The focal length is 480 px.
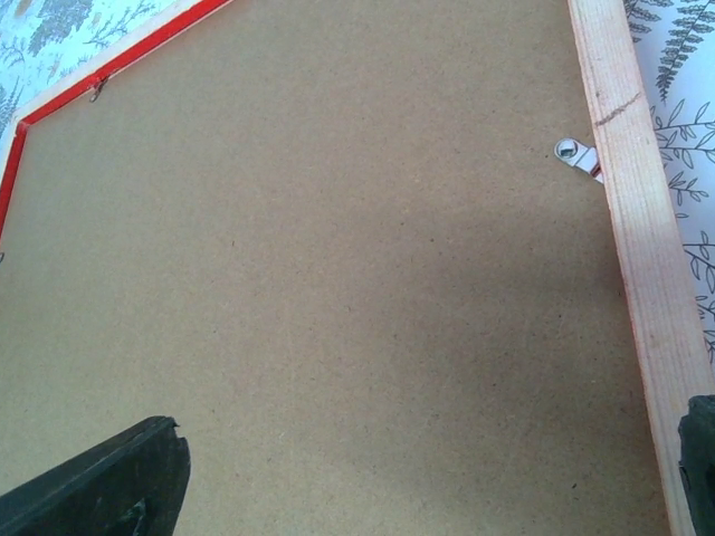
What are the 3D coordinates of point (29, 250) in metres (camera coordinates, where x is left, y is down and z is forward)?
(0.217, -0.011, 0.340)

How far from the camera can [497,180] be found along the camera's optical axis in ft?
0.51

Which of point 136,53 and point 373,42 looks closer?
point 373,42

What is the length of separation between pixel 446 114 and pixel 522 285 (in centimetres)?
7.2

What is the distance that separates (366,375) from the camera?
0.16 metres

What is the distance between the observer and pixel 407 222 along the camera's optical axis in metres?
0.17

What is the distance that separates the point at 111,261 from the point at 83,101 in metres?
0.16

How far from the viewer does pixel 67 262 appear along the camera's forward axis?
0.30m

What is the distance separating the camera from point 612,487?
0.11 m

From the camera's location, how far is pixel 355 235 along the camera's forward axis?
182 mm

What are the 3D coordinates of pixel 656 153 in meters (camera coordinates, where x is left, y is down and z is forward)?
(-0.080, -0.031, 0.120)

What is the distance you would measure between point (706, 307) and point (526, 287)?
0.156 feet

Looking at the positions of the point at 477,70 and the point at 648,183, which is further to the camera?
the point at 477,70

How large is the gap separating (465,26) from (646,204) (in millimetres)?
104

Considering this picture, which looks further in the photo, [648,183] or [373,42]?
[373,42]

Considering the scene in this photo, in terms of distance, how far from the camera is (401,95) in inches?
7.43

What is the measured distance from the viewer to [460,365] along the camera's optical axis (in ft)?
0.47

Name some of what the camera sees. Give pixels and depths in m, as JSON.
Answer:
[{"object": "small metal clip", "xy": [572, 153], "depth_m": 0.142}]
